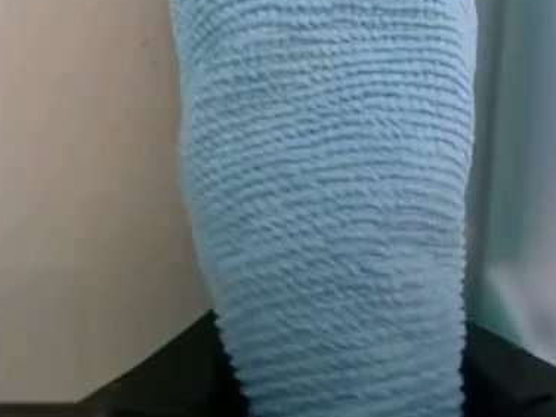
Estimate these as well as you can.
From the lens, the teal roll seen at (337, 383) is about 64mm away.
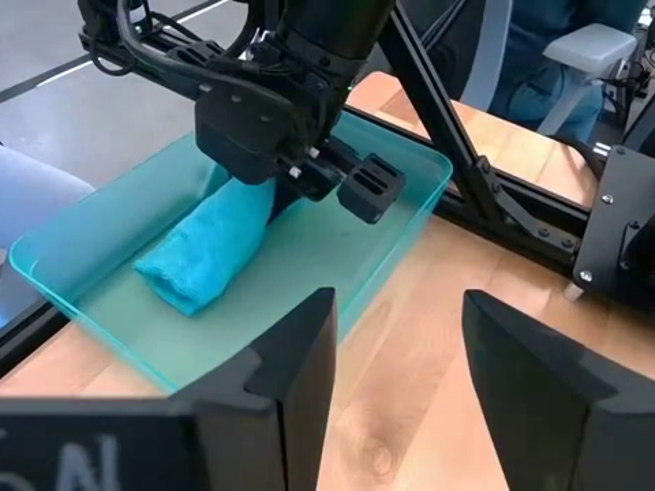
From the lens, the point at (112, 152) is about 1762mm away.
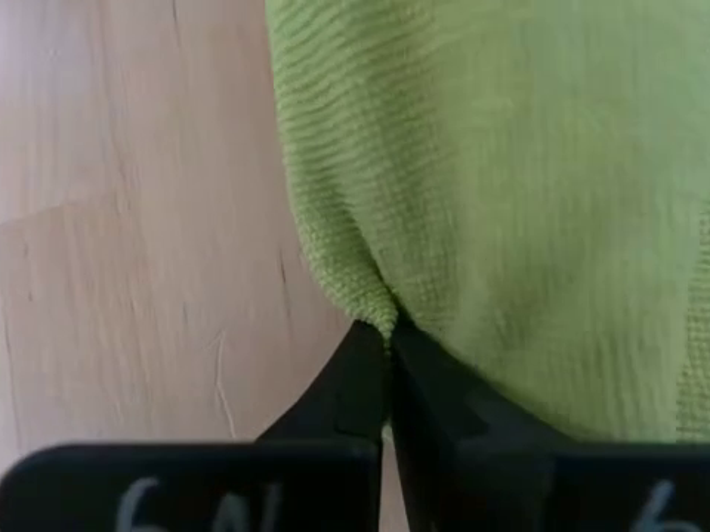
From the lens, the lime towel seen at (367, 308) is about 104mm away.
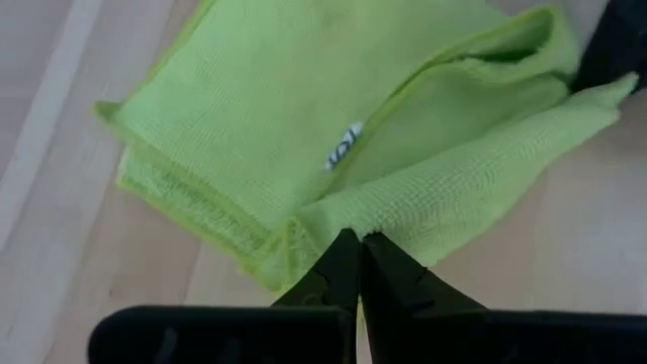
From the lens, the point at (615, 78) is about 143mm away.
